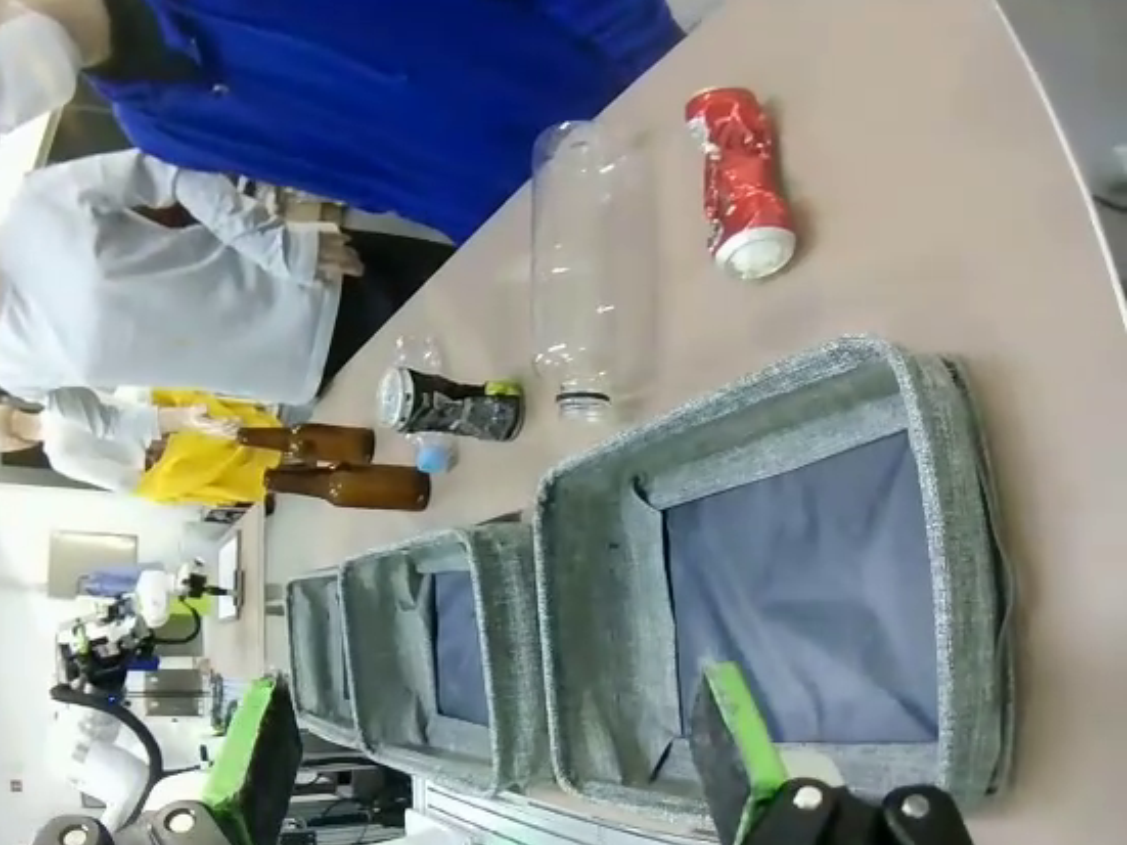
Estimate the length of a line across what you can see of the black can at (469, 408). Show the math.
True span ≈ 13.4 cm
Opposite edges: (379, 396), (523, 416)
Span in the image = √((523 − 379)² + (416 − 396)²) = 145 px
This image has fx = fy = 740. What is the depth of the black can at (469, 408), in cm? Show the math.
Depth = focal length × true span ÷ span in the image = 740 × 13.4 ÷ 145 = 68.4 cm
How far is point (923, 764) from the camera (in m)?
0.299
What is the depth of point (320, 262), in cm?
109.3
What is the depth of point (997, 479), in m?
0.294
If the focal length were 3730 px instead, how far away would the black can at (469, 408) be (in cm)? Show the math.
Depth = focal length × true span ÷ span in the image = 3730 × 13.4 ÷ 145 = 344.7 cm
